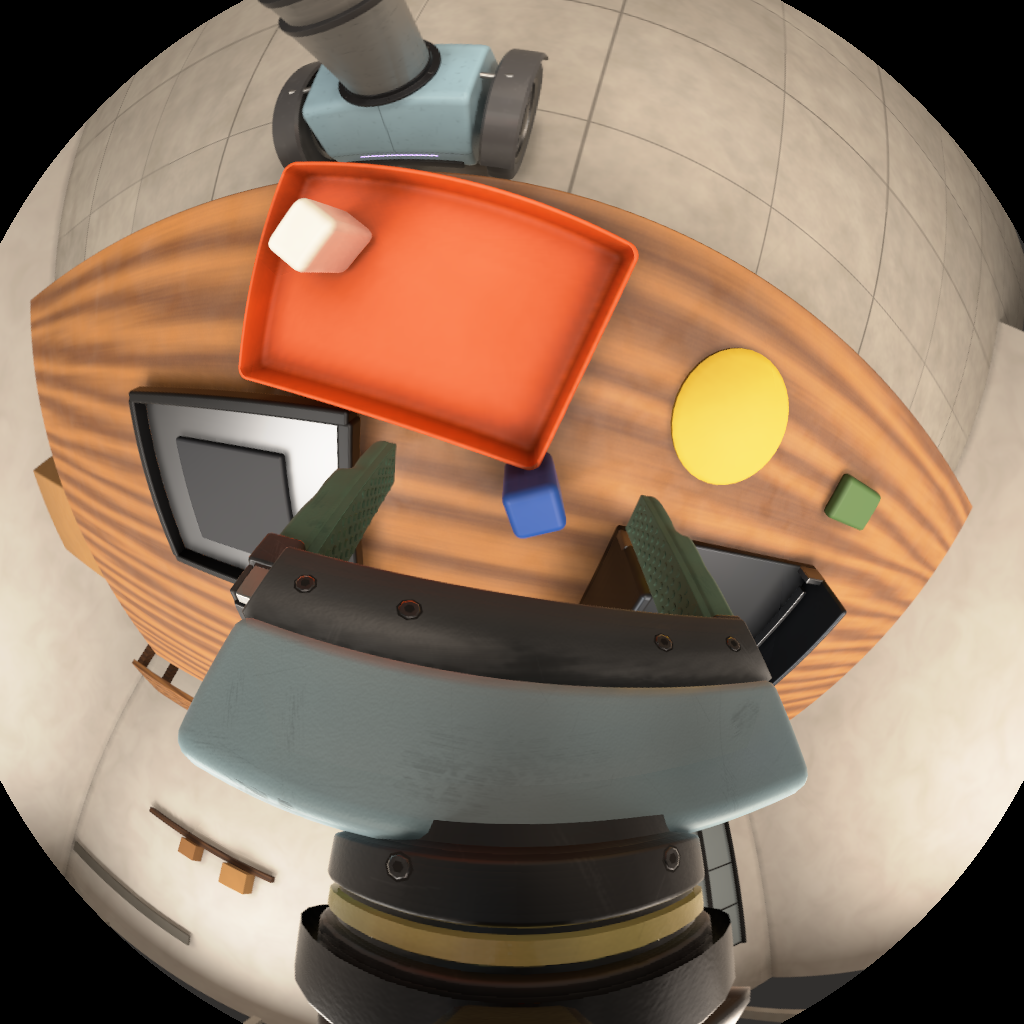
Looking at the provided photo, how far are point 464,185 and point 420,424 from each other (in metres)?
0.15

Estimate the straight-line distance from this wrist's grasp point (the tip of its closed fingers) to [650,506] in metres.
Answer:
0.06

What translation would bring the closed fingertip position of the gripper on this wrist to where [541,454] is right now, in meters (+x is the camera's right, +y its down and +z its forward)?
(0.015, -0.024, 0.056)

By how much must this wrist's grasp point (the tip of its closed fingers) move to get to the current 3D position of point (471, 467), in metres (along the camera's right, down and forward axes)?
(-0.032, -0.021, 0.095)

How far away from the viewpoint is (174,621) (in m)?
0.42

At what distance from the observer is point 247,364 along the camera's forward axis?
178 millimetres

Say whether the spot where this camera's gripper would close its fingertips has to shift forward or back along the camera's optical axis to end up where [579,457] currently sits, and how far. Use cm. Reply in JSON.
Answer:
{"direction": "forward", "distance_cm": 8.9}

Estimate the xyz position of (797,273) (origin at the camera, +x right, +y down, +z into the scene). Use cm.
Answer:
(91.5, -76.4, 65.6)

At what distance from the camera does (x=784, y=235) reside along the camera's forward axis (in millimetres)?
594

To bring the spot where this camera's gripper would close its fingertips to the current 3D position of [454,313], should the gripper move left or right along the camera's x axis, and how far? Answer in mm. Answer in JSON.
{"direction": "left", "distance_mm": 38}

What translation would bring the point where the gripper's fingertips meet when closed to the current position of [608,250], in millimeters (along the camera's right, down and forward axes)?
(54, -143, 7)

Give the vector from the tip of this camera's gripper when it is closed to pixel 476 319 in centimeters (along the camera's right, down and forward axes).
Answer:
(-2.4, -10.5, 3.5)

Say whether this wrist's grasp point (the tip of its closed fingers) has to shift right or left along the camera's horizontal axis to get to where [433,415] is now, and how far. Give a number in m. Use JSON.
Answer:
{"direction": "left", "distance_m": 0.055}

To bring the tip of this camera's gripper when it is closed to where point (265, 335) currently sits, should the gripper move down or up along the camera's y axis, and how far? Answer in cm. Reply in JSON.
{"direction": "up", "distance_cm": 11.5}

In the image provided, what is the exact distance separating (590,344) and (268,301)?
0.713 ft

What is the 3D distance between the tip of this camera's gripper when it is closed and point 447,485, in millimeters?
116

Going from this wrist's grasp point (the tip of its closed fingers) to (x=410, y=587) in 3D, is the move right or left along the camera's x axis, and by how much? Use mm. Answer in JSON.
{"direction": "left", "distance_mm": 22}

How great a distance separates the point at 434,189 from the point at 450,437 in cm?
15.9

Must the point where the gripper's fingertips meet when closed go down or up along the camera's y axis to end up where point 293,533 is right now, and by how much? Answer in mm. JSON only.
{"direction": "down", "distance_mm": 17}

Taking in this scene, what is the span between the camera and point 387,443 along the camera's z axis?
0.453 ft
